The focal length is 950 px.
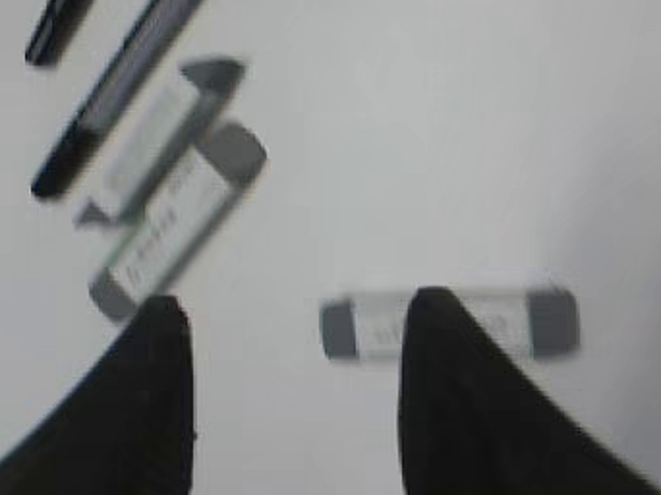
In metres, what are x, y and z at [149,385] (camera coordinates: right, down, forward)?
(-0.018, 0.013, 0.094)

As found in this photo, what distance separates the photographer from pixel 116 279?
256 mm

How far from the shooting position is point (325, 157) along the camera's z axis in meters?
0.248

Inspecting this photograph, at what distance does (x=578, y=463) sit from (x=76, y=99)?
0.704ft

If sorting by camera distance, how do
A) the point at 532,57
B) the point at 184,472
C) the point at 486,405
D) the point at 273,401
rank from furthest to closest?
1. the point at 273,401
2. the point at 532,57
3. the point at 184,472
4. the point at 486,405

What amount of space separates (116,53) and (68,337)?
8.3 cm

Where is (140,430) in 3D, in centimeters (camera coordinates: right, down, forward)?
(-1.8, 1.7, 8.9)

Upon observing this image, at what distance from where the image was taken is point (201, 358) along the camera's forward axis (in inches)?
10.33

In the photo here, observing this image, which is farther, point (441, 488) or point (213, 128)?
point (213, 128)

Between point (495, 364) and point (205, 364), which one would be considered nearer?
point (495, 364)

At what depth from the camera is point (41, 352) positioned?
277 millimetres

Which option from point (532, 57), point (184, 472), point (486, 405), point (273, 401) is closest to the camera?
point (486, 405)

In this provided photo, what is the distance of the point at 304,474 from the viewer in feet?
0.843

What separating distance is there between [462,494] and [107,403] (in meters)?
0.035

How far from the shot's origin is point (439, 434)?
0.328ft

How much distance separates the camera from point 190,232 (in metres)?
0.250

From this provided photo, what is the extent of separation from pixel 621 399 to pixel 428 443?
13.9 centimetres

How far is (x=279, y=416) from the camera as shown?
0.257 metres

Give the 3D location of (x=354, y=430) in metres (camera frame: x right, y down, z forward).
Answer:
(0.006, 0.047, 0.252)

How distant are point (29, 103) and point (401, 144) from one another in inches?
4.35

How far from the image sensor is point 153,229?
25.2cm

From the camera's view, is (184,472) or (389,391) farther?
(389,391)

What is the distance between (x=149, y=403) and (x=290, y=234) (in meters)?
0.161
